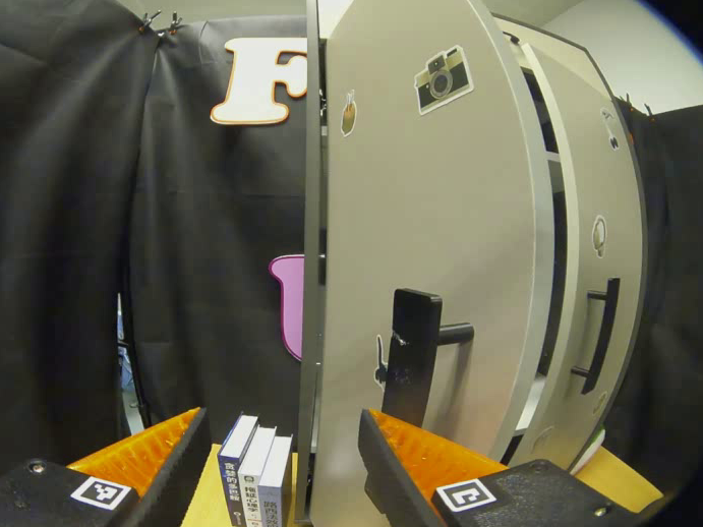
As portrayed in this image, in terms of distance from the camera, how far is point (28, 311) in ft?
0.978

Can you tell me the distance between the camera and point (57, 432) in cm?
30.1

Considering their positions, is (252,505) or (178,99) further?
(178,99)

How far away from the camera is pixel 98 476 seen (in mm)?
55

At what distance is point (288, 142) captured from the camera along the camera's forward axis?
0.655 meters

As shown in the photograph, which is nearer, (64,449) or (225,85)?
(64,449)

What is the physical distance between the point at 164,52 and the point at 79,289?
0.742 m

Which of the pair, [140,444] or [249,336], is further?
[249,336]

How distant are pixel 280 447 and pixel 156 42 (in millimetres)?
1133

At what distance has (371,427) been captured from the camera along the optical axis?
0.418 feet

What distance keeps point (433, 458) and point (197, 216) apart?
0.696 m

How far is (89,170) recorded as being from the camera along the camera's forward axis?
43.3 cm

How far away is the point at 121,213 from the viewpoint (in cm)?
53.8

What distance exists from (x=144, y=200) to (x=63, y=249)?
251mm

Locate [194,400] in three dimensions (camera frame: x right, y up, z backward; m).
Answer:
(-0.376, -0.391, -0.674)

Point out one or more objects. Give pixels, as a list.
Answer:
- black handle (411,353)

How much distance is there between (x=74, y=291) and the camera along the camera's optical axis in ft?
1.343

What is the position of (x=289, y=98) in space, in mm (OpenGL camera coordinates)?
(-122, 428, -642)
